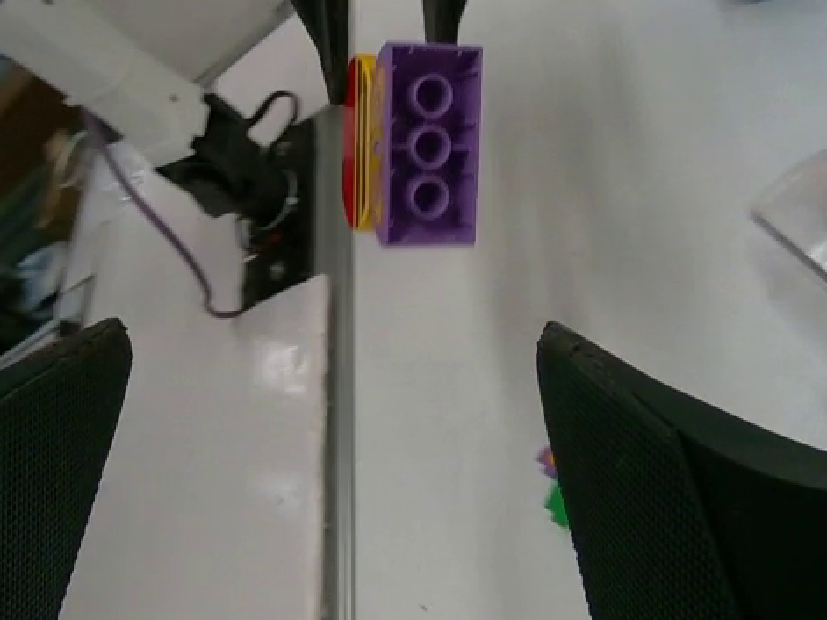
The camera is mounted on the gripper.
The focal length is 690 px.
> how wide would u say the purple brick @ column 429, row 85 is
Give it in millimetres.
34
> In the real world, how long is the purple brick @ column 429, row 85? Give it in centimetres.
6.2
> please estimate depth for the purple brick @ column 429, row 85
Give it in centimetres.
22.0
